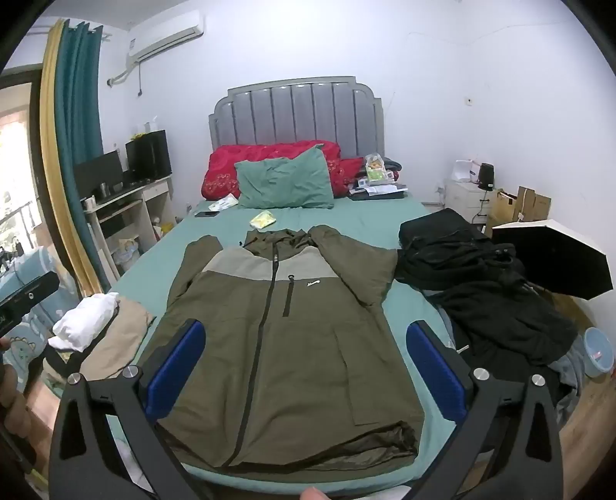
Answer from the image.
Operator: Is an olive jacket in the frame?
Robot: yes
